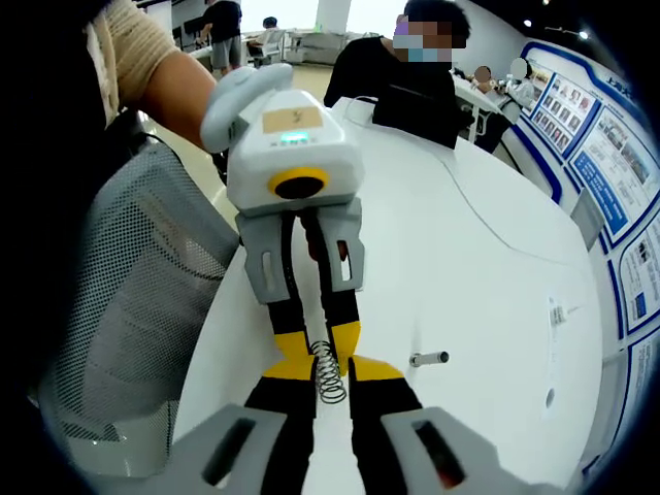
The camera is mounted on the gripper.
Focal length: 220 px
Seen from the camera, of the surface at (474, 231) and the surface at (173, 318) the further one is the surface at (474, 231).
Comparing how far the surface at (470, 102) and the surface at (237, 99) are from the camera, the farther is the surface at (470, 102).
The real-world distance between the surface at (308, 282) and the surface at (474, 231) is approximately 29 centimeters.
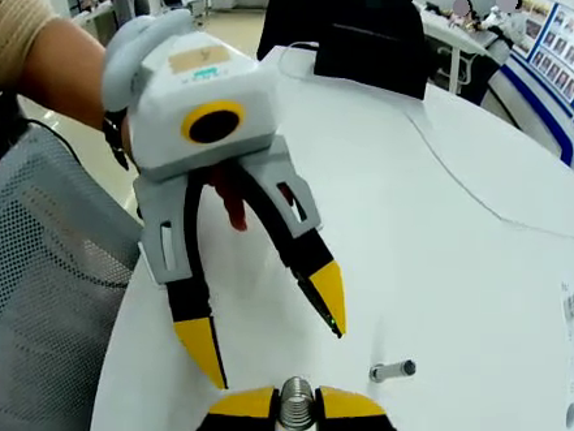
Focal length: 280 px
Seen from the camera, of the surface at (517, 134) and the surface at (203, 262) the further one is the surface at (517, 134).
Comparing how far the surface at (173, 246) and the surface at (440, 416) are from the camera, the farther is the surface at (440, 416).
The real-world distance between the surface at (400, 333) and the surface at (517, 134) is approximately 66 centimeters.
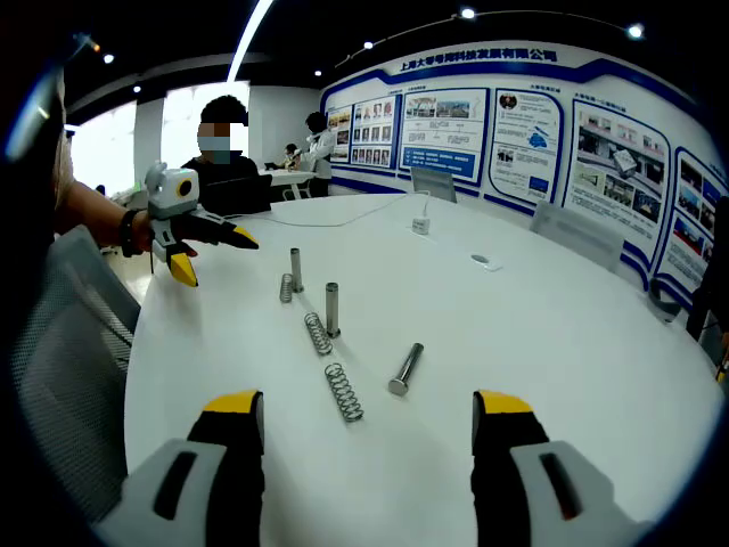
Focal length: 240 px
Seen from the camera, of the surface at (476, 365) and the surface at (284, 90) the further one is the surface at (284, 90).
Comparing how far the surface at (337, 192) and the surface at (516, 139) are from the camera, the farther is the surface at (337, 192).
The real-world distance between the surface at (337, 192) and the surface at (284, 90) is approximately 246 centimeters.
